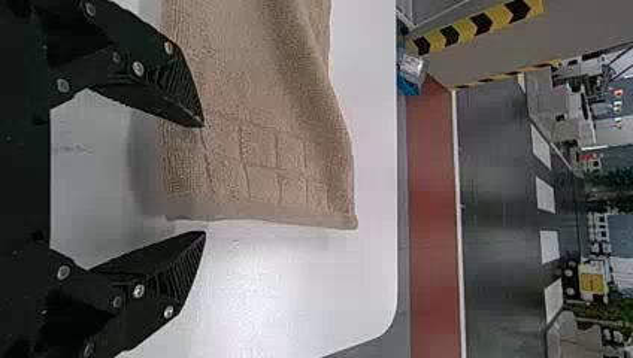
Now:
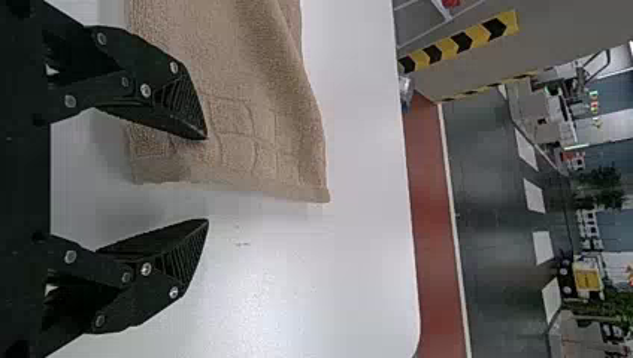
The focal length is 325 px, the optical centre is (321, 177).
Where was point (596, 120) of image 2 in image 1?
[618, 121]
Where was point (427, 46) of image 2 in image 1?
[444, 27]
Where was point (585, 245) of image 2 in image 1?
[594, 248]
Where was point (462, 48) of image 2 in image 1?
[480, 30]
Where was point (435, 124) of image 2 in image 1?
[447, 112]
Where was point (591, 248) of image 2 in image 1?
[600, 252]
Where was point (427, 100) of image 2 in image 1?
[440, 86]
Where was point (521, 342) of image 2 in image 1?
[518, 339]
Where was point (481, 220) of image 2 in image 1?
[487, 214]
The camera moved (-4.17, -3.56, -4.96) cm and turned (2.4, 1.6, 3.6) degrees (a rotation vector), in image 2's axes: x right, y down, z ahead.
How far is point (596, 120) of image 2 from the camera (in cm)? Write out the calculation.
Same point in image 1: (618, 121)
Lens distortion: small
Without the rotation = (618, 121) rotated by (-2.4, -1.6, -3.6) degrees = (596, 118)
Parallax in y = 118 - 120 = -2 px, too small to triangulate
Depth: about 1028.2 cm
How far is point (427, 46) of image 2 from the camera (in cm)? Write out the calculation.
Same point in image 1: (444, 27)
Lens distortion: small
Without the rotation = (444, 27) rotated by (-2.4, -1.6, -3.6) degrees = (423, 38)
Parallax in y = 38 - 46 = -8 px, too small to triangulate
Depth: about 214.2 cm
